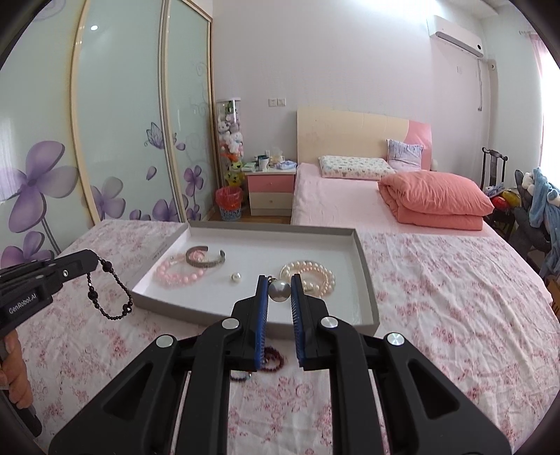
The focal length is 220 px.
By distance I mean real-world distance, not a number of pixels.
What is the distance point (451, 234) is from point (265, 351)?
3.924 ft

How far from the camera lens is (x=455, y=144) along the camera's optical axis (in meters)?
1.78

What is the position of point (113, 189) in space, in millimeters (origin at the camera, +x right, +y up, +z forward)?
(-898, 206, 899)

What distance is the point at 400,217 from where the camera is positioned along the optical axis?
41.82 inches

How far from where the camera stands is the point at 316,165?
2017 millimetres

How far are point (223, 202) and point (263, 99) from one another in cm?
111.9

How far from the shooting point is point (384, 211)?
1.19 metres

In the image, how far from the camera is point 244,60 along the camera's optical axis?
170.0cm

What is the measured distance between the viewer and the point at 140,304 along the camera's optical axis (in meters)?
0.24

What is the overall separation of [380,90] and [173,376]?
7.986ft

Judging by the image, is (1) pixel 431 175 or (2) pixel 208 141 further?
(2) pixel 208 141

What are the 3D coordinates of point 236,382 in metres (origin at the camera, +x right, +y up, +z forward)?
(-0.042, -0.153, 0.170)

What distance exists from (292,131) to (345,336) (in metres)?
2.21

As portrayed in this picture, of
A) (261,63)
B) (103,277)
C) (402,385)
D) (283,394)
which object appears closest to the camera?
(402,385)

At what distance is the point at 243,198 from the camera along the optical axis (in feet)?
7.12

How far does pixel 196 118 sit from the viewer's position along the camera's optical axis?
170.5 cm

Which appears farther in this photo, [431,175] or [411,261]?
[431,175]

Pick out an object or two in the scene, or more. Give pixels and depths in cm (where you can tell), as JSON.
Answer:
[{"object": "pink bead bracelet", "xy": [175, 277]}, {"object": "dark red bead bracelet", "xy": [272, 356]}, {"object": "black bead bracelet", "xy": [108, 293]}, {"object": "pink floral cloth", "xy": [454, 297], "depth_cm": 23.5}, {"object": "small pearl earring", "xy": [236, 277], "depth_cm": 30.2}, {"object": "large grey pearl earring", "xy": [279, 290], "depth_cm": 11.7}]
